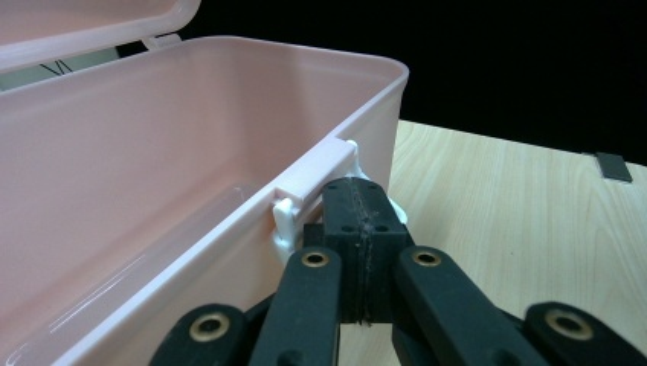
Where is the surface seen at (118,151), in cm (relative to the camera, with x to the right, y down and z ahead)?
(-13.0, -1.9, 20.9)

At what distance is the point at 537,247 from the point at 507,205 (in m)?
0.046

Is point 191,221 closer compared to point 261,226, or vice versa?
point 261,226

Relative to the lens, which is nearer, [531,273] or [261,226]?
[261,226]

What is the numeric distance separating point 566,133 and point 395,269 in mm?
620

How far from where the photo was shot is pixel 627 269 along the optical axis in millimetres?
219

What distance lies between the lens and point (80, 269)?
207 mm

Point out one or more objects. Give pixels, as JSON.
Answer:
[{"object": "white latch", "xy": [286, 223]}]

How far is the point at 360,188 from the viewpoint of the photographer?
95mm

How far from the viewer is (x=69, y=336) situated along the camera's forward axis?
0.619 ft

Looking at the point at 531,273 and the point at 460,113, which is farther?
the point at 460,113

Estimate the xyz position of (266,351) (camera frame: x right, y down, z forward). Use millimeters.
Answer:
(-8, 25, 48)

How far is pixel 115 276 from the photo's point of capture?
0.225 metres

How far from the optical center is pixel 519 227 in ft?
0.823

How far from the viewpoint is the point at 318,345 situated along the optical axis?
49 mm

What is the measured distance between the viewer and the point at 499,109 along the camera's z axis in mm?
579

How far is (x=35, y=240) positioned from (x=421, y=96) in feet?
2.038

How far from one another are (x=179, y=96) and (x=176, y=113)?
0.012 metres
